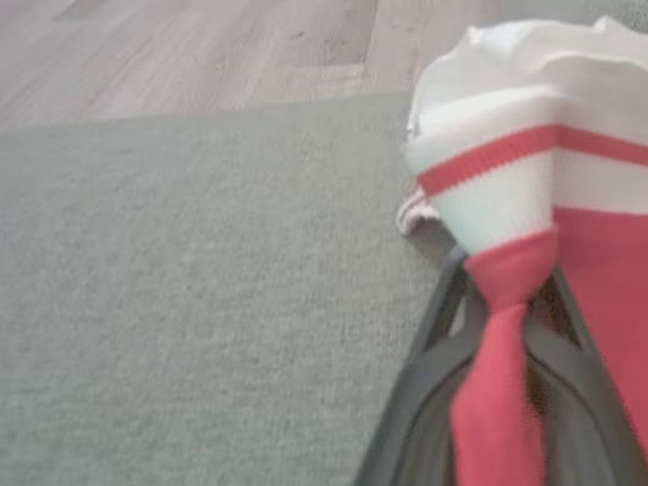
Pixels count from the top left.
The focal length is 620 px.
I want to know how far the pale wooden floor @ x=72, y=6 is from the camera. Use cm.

155.9 centimeters

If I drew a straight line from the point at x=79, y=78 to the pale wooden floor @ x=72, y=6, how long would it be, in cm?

40.5 centimeters

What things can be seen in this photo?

A red and white piece of fabric, a dark gripper, a grey-green cloth-like surface and a pale wood-look floor are in view.

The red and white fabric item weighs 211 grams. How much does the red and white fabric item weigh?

The red and white fabric item weighs 211 grams.

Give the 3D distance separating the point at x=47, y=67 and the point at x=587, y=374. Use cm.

140.3 centimeters

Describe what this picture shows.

A dark gripper is pinching a red and white knitted item above a grey-green surface, with a pale wood-look floor behind it.

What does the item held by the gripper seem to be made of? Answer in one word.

Fabric

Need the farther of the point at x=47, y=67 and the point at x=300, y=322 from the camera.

the point at x=47, y=67

